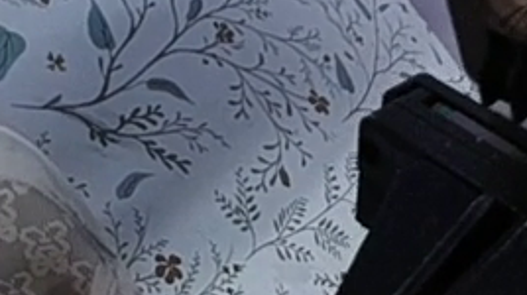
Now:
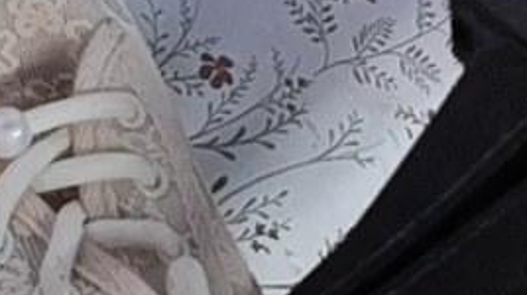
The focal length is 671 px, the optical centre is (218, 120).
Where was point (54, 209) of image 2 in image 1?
out of view
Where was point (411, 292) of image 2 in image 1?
moved
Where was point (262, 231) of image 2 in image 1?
out of view
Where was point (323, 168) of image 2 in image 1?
out of view
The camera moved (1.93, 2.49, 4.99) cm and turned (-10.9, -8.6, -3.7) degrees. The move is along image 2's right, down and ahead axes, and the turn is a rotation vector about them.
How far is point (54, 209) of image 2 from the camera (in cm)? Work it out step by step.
In image 1: out of view, so can't triangulate
Depth by eye ~ 12.5 cm
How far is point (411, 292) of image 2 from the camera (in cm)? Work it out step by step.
In image 1: it moved, so can't triangulate
Depth by eye ~ 9.7 cm
